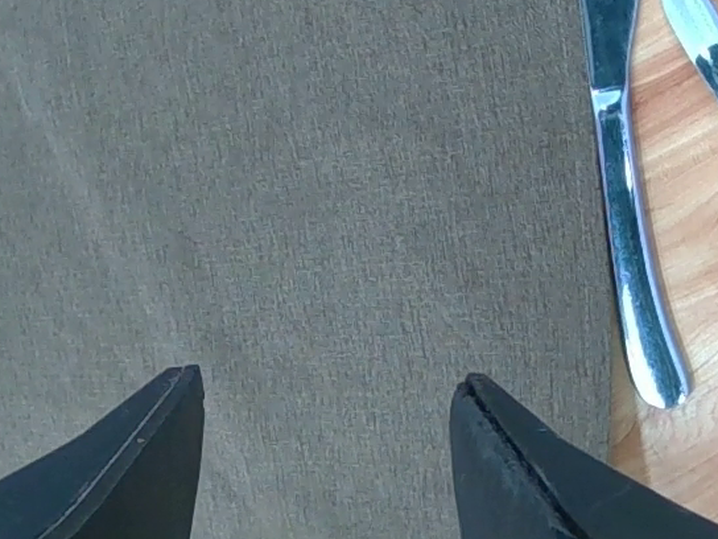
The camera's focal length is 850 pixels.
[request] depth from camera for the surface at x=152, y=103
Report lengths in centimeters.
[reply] Around 41.7 cm
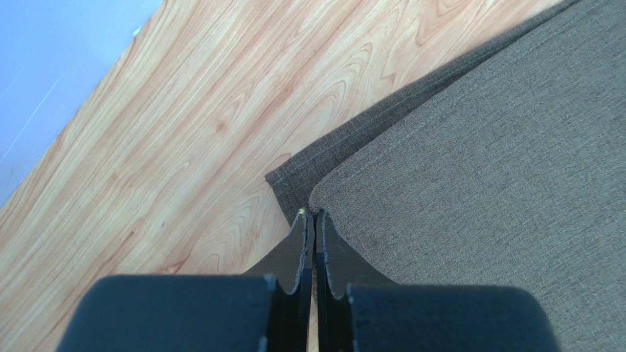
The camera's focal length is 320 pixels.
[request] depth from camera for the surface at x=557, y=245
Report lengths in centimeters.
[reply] Around 20.0 cm
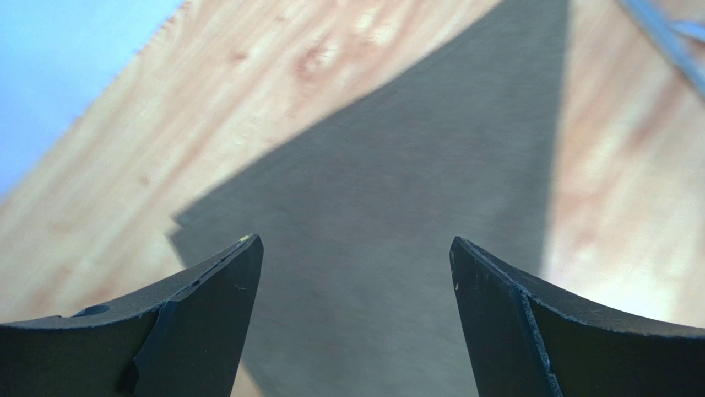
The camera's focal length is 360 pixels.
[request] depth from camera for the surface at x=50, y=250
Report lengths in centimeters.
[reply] Around 31.9 cm
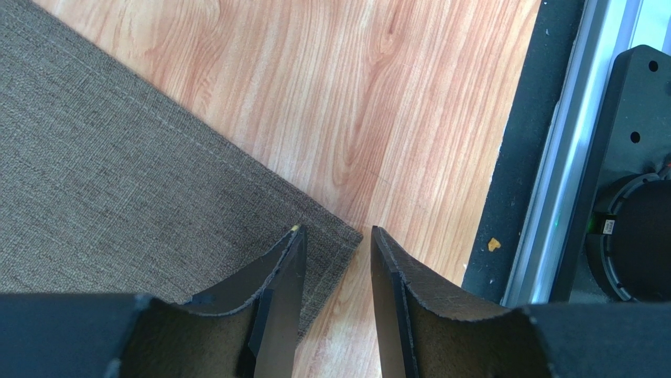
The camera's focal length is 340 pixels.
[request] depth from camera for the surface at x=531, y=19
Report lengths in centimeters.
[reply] Around 17.9 cm
